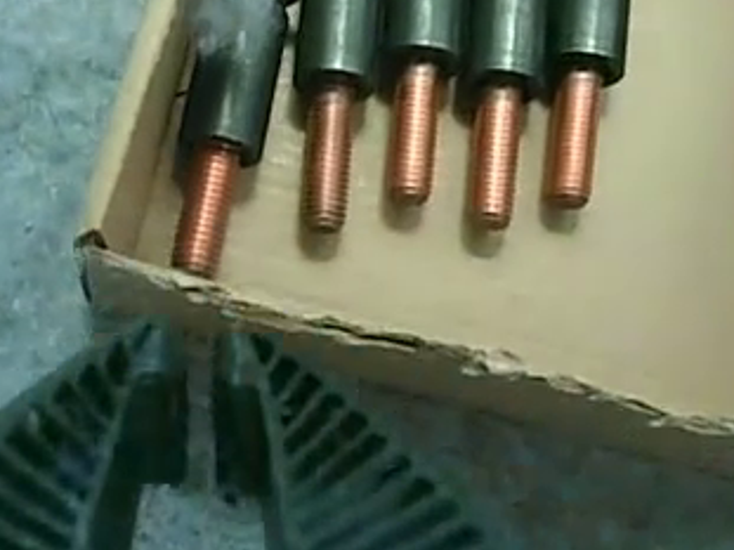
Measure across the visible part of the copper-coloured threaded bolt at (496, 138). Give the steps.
Actual span: about 3.2 cm
Endpoints: (484, 228), (503, 86)
Span in the image = sqrt((503 - 484)^2 + (228 - 86)^2) = 143 px
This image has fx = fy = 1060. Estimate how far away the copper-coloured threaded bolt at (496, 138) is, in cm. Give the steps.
Depth = focal length * actual span / span in the image = 1060 * 3.2 / 143 = 23.7 cm
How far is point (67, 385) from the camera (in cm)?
11.1
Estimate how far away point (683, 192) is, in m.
0.241
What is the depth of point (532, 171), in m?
0.237
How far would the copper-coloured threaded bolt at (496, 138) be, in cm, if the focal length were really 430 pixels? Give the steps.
Depth = focal length * actual span / span in the image = 430 * 3.2 / 143 = 9.6 cm
